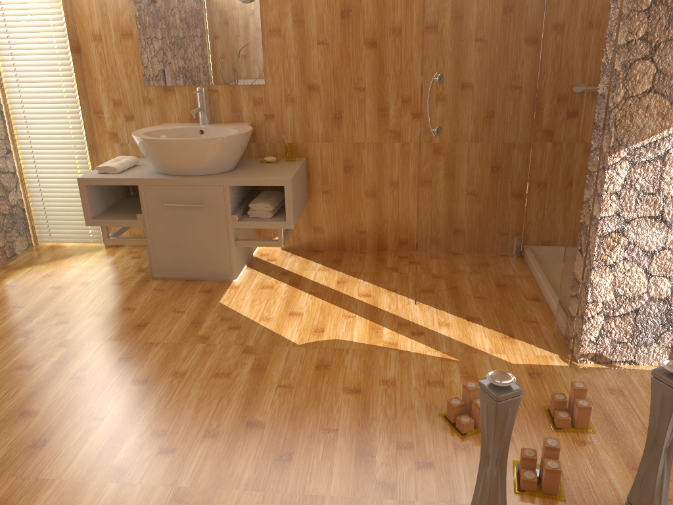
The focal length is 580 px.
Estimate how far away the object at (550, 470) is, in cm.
171.8
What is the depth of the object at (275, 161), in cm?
331.5
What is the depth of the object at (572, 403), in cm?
198.1
